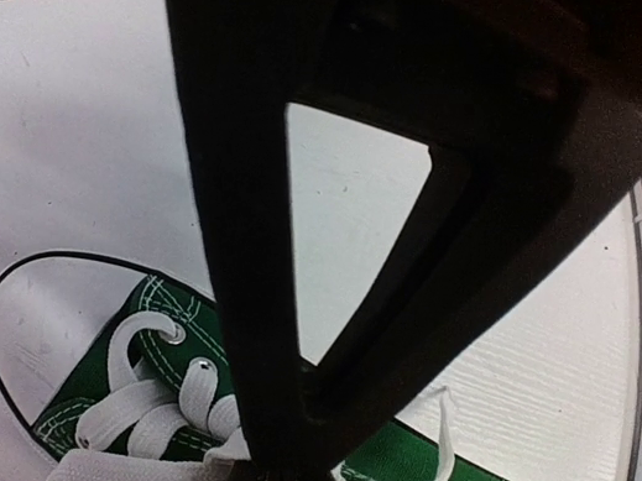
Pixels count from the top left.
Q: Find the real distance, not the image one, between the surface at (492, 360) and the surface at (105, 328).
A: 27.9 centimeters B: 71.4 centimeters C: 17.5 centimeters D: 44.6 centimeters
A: C
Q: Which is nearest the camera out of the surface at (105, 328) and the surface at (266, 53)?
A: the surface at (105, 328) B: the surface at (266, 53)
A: B
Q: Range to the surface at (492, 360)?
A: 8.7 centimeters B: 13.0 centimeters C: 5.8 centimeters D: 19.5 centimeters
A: D
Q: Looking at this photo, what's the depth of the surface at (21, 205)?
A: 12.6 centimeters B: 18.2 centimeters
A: B
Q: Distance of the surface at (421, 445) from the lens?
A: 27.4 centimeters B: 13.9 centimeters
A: B
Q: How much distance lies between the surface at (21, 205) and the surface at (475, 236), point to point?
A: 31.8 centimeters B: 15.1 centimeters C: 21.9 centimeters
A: C
